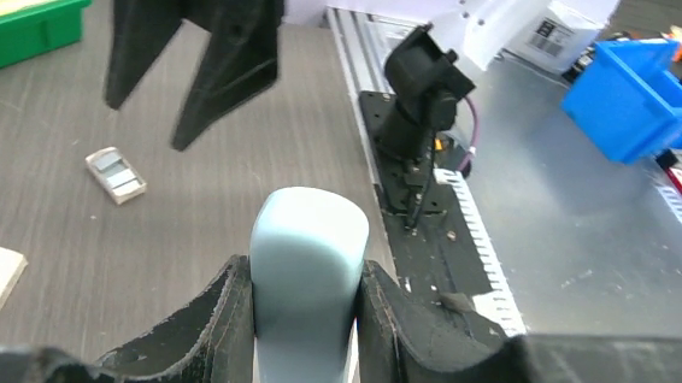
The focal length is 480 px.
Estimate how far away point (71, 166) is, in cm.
45.5
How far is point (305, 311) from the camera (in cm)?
12.5
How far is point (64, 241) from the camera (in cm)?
40.8
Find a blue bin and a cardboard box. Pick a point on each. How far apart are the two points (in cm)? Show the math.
Blue bin: pixel (627, 101), depth ~ 66.3 cm
Cardboard box: pixel (576, 17), depth ~ 74.3 cm
Gap across the image ~ 15.5 cm
Depth gap = 74.3 - 66.3 = 8.0 cm
Total distance = sqrt(gap across the image**2 + depth gap**2) = sqrt(15.5**2 + 8.0**2) = 17.4 cm
